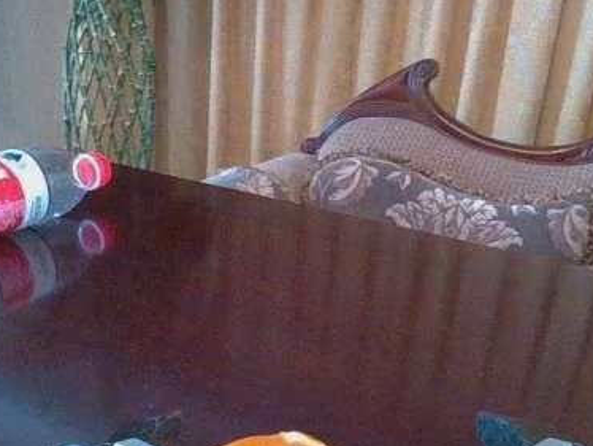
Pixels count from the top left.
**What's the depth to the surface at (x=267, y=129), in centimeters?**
258.0 cm

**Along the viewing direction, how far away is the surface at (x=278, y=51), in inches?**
98.0 in

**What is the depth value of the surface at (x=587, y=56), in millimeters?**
1972 mm

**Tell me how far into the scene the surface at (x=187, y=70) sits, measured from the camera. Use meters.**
2.688 m

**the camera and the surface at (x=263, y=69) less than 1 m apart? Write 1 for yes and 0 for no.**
0

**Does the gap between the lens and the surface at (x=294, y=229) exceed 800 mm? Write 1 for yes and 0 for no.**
0

